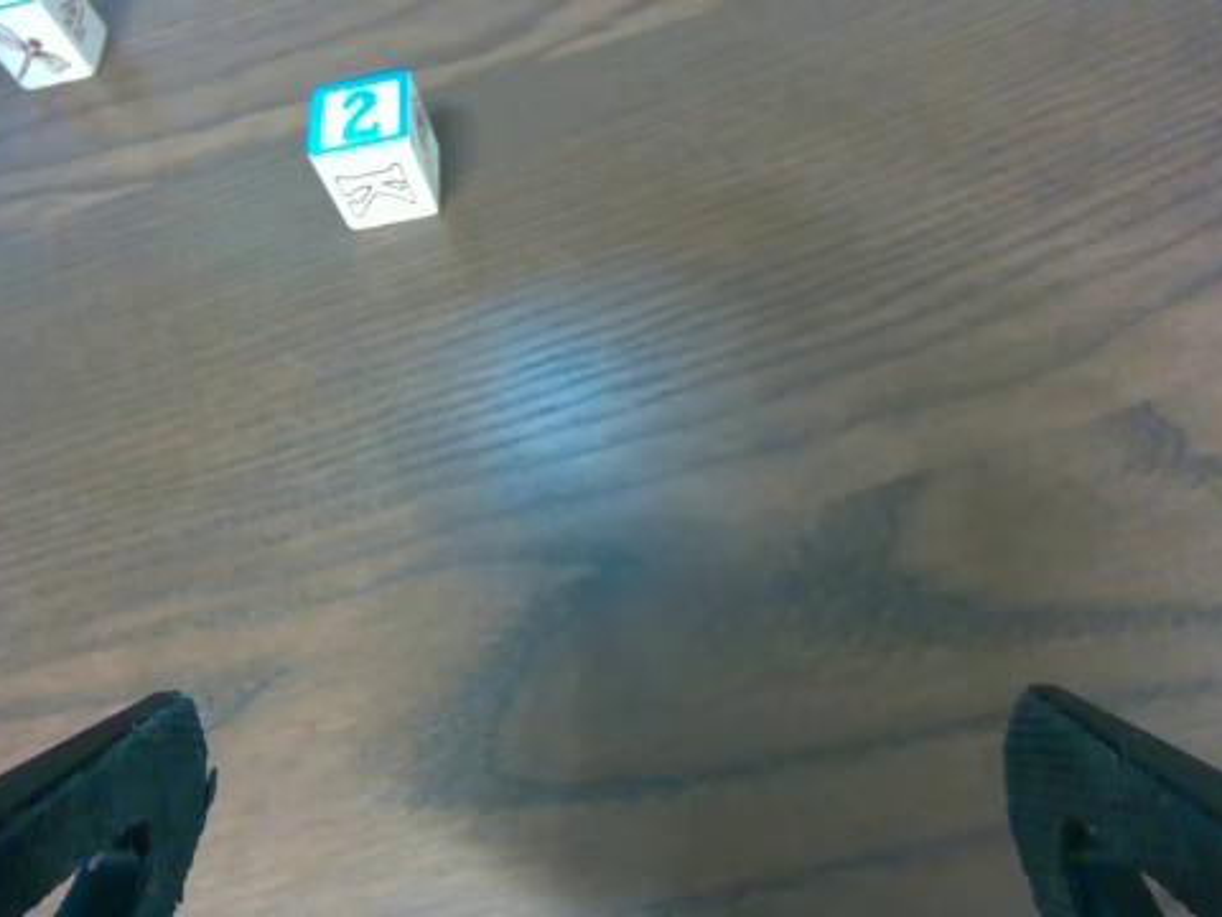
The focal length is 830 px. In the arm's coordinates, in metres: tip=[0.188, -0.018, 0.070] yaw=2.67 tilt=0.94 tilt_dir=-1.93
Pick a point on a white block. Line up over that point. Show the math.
White block: at (44, 36)
Going straight down, the gripper lands at: (657, 824)
Offset right in the picture ≈ -0.210 m
Offset up in the picture ≈ 0.258 m
Picture right, in the arm's axes = (cos(yaw), sin(yaw)) = (cos(2.67), sin(2.67)) = (-0.891, 0.454)
Picture up, in the arm's axes = (-sin(yaw), cos(yaw)) = (-0.454, -0.891)
Move = offset right × picture right + offset up × picture up = -0.210 × (-0.891, 0.454) + 0.258 × (-0.454, -0.891) = (0.070, -0.325) m
Target = tip + move = (0.188, -0.018) + (0.070, -0.325) = (0.258, -0.343) m
Distance to move = √(0.070² + (-0.325)²) = 0.332 m
Already lined up (within 0.02 m)? 0.332 ≥ 0.02, so no
